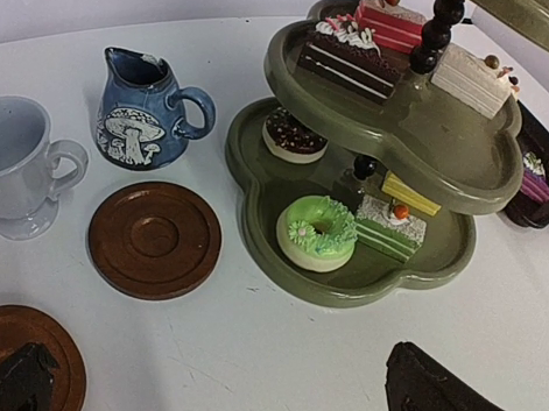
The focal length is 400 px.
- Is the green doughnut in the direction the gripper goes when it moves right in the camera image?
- Yes
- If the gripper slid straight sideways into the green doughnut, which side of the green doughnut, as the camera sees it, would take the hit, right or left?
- Left
